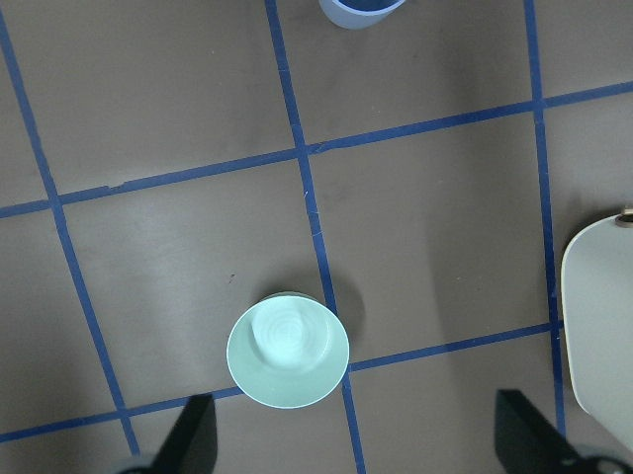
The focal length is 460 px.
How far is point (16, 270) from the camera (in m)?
0.46
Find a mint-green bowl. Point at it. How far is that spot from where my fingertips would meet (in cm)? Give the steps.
Where the fingertips would meet: at (352, 402), depth ≈ 16.0 cm
Mint-green bowl: at (289, 345), depth ≈ 48.7 cm
Ahead = object depth - fingertip depth = 48.7 - 16.0 = 32.7 cm
Right of the fingertips ≈ -4.3 cm
Down from the fingertips ≈ 5.7 cm
Distance = √(ahead² + right² + down²) = √(32.7² + (-4.3)² + 5.7²) = 33.5 cm
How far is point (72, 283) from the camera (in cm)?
46.2
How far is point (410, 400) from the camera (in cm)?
51.3
